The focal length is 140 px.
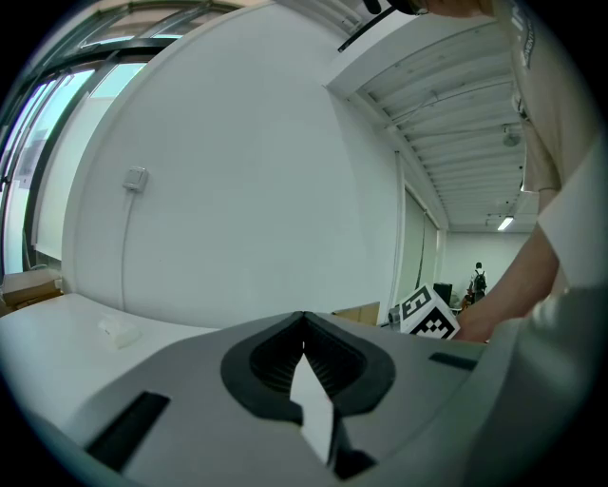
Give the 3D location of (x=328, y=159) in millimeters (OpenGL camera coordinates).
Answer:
(151, 510, -801)

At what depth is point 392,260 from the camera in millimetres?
1277

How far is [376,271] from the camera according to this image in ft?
3.653

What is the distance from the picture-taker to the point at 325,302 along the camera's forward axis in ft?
2.678

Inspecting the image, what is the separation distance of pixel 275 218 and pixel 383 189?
105.7cm

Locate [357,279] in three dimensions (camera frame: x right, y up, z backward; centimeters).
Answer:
(38.6, -26.3, -97.3)

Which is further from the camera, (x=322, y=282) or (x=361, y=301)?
(x=361, y=301)

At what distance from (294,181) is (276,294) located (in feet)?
1.849

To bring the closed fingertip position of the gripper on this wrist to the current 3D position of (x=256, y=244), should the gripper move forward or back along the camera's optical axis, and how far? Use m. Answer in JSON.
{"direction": "forward", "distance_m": 0.492}

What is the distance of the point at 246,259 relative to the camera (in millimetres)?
579

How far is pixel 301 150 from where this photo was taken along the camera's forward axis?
70.2 centimetres

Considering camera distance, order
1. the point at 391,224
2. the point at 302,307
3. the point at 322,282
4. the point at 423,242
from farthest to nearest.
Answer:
the point at 423,242, the point at 391,224, the point at 322,282, the point at 302,307

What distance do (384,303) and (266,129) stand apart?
1647 mm

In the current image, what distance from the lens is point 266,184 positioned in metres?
0.614

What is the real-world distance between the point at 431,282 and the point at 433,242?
110.5cm

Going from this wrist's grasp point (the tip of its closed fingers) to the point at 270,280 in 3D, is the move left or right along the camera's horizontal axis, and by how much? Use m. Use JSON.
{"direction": "left", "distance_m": 0.161}

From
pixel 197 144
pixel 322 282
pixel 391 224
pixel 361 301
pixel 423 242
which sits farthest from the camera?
pixel 423 242

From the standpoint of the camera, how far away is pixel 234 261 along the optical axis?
55.2 centimetres

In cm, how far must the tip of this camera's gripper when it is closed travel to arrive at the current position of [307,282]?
65.4

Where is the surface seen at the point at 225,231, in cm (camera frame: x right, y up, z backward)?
(-31.3, 4.4, -53.4)

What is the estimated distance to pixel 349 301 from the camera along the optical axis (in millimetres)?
933

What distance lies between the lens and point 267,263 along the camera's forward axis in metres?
0.627

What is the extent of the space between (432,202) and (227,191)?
3.271m

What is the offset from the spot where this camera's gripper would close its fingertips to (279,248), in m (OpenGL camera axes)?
(-0.119, 0.024, -0.547)

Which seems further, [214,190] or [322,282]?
[322,282]

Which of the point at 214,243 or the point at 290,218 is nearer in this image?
the point at 214,243

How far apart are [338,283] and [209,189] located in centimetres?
84.7
